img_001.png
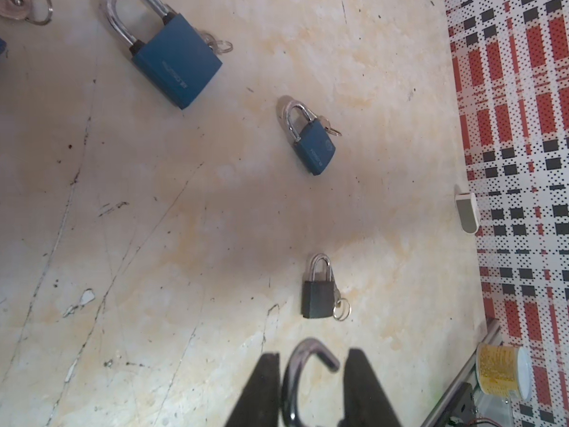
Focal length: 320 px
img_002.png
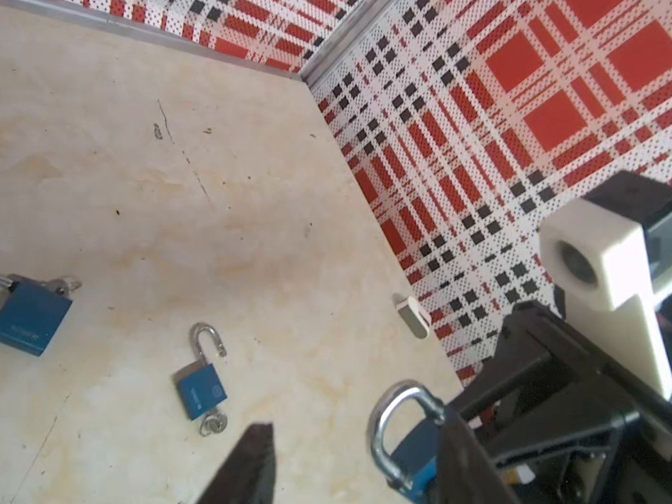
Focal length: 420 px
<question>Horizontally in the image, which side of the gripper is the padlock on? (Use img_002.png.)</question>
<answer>left</answer>
